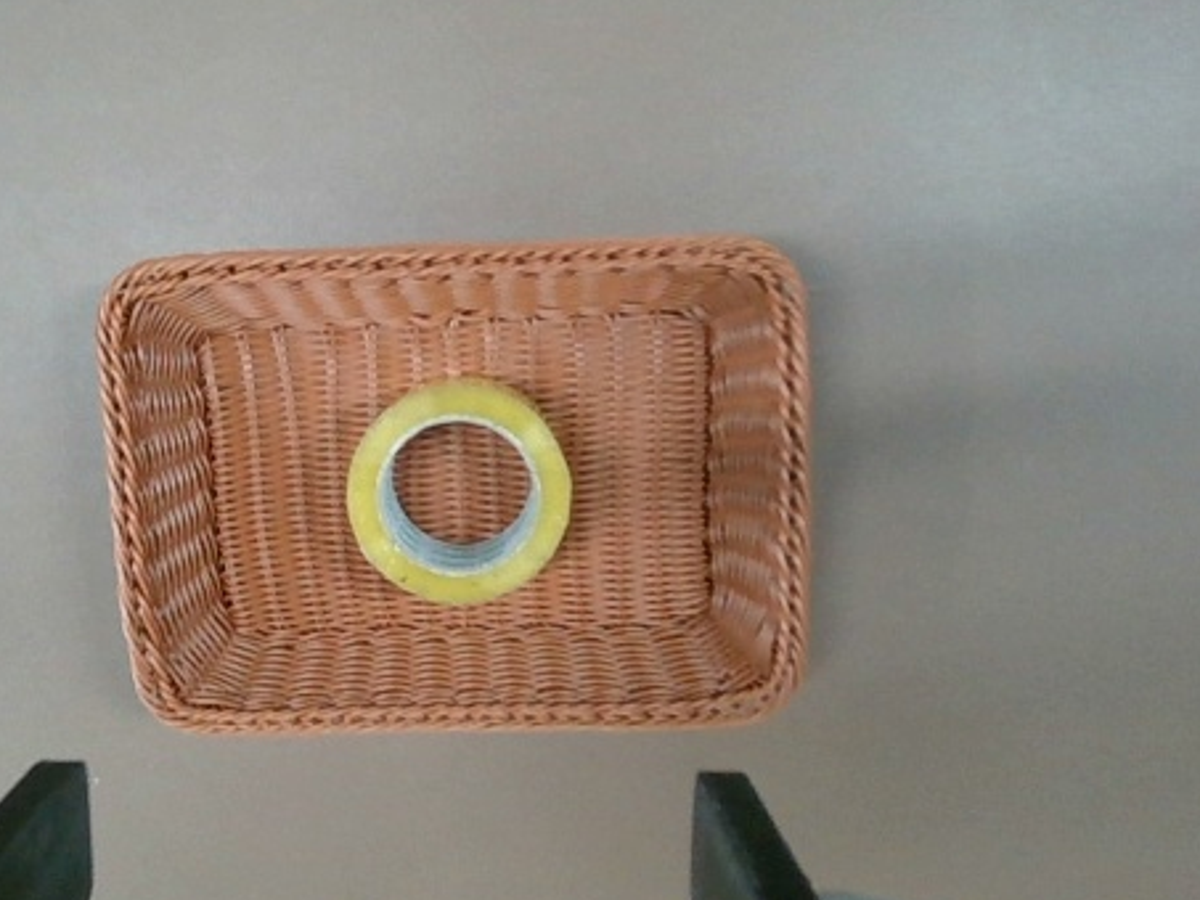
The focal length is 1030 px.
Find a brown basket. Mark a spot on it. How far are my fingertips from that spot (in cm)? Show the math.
Where the fingertips would meet: pixel (394, 828), depth ≈ 16.4 cm
Brown basket: pixel (252, 363), depth ≈ 56.1 cm
Forward = object depth - fingertip depth = 56.1 - 16.4 = 39.7 cm
Right of the fingertips ≈ -10.2 cm
Down from the fingertips ≈ -10.4 cm
Distance = √(forward² + right² + down²) = √(39.7² + (-10.2)² + (-10.4)²) = 42.3 cm
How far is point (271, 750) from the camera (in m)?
0.599
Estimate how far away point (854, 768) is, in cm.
58.8
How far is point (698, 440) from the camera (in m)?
0.558
